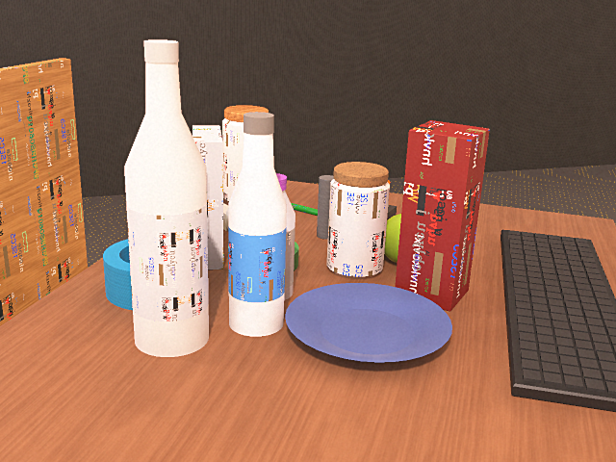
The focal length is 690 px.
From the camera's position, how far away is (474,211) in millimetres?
802

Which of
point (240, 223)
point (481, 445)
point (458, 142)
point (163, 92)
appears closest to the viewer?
point (481, 445)

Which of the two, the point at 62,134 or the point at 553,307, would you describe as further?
the point at 62,134

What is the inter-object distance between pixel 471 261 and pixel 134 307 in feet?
1.323

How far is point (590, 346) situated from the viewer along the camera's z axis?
704 mm

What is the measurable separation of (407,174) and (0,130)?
2.474 feet

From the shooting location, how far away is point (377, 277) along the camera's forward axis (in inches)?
34.95

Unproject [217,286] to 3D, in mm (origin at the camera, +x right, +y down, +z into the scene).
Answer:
(-111, 68, 847)

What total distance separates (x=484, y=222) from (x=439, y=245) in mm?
343

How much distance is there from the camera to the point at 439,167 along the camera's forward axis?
0.759 meters

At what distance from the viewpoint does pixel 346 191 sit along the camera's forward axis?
0.839 m

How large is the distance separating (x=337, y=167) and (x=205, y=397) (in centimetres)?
35.2

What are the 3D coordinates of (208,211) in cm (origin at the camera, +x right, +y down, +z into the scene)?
(-12.4, -2.5, 86.3)

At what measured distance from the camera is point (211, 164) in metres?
0.842

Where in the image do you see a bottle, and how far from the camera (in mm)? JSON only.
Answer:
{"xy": [166, 218], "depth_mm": 639}

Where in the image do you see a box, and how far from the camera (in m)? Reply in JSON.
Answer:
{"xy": [441, 210], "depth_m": 0.773}

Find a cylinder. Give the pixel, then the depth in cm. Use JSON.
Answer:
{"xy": [323, 206], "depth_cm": 99.1}

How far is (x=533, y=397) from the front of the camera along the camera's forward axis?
639 millimetres

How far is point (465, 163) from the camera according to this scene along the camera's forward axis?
2.436 ft

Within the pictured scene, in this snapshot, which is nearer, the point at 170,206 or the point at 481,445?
the point at 481,445
